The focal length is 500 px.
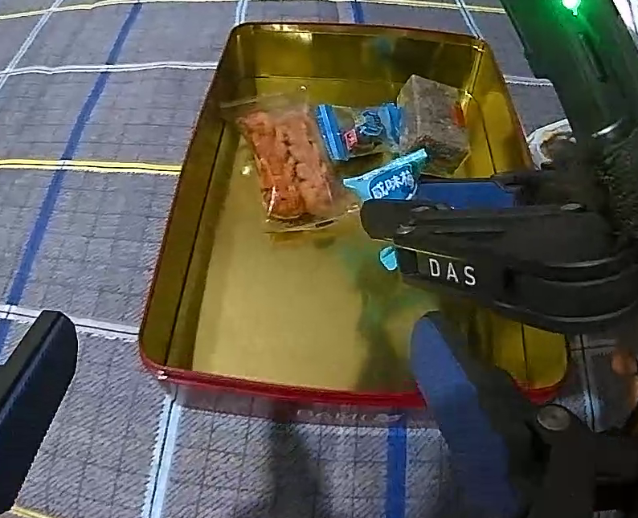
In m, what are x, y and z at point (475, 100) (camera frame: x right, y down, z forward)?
(0.114, -0.107, 0.326)

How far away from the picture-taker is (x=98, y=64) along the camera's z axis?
35.5 cm

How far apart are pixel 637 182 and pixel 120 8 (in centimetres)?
46.1

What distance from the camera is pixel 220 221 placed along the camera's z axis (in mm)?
274

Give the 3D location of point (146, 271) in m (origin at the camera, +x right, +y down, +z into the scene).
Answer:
(-0.093, 0.008, 0.257)

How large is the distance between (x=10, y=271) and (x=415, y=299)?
23.0 cm

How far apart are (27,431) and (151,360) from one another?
0.357 ft

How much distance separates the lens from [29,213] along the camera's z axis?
0.893 feet

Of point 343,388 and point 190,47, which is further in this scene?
point 190,47

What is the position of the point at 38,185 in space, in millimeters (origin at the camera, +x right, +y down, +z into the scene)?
(-183, -45, 285)

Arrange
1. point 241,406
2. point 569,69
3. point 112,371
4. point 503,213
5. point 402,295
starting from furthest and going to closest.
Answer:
point 402,295 → point 112,371 → point 241,406 → point 503,213 → point 569,69

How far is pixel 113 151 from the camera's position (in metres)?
0.30

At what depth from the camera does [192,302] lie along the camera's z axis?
244mm

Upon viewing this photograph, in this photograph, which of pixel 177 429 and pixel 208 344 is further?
pixel 208 344

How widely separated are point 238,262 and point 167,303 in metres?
0.06

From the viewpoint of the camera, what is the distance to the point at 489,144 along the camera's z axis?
30.8cm

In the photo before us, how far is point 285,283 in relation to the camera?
0.840 feet

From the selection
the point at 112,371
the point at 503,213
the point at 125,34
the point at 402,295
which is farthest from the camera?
the point at 125,34

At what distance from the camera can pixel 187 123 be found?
1.039 ft

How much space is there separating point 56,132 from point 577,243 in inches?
13.09

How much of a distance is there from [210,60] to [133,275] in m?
0.19

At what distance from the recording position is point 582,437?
0.08 metres

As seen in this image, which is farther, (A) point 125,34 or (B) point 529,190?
(A) point 125,34
